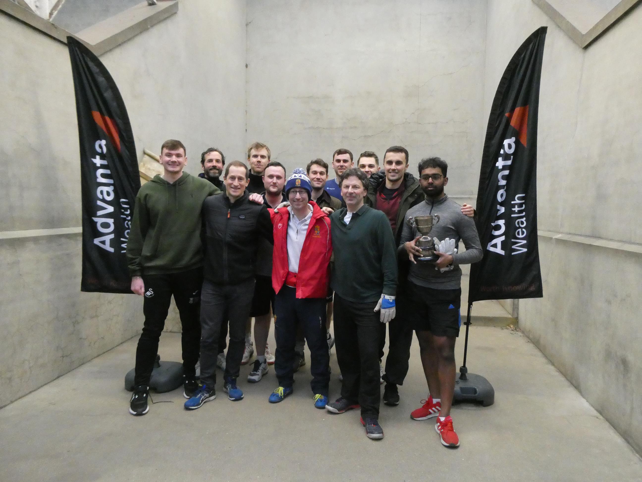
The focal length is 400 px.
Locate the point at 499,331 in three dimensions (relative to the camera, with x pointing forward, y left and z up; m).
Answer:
(5.03, -2.23, -1.13)

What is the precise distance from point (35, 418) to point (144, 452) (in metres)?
0.99

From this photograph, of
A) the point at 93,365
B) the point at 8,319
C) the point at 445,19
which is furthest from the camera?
the point at 445,19

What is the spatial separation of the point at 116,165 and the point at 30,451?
206 cm

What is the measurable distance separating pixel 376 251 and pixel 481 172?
115 cm

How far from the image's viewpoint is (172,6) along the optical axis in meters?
5.46

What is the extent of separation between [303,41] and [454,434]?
7.81 metres

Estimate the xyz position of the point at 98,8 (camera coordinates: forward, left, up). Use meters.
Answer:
(6.18, 3.42, 3.57)

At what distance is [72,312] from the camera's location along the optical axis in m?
3.62

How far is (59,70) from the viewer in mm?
3488

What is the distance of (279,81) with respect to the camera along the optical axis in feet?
27.4

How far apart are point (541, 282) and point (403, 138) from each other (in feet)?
16.8

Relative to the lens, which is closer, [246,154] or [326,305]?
[326,305]

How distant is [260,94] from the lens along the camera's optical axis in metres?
8.42

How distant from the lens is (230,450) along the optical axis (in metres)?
2.50

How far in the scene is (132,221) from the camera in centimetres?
303

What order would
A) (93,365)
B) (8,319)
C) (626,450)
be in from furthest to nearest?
(93,365) → (8,319) → (626,450)

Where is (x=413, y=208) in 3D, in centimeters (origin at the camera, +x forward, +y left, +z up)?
(290, -67, 23)

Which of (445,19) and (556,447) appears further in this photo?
(445,19)

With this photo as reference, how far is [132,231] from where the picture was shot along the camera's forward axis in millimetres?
3004

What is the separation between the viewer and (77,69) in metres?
3.07

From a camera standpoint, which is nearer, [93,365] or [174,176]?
[174,176]

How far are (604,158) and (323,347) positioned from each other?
2.58 meters
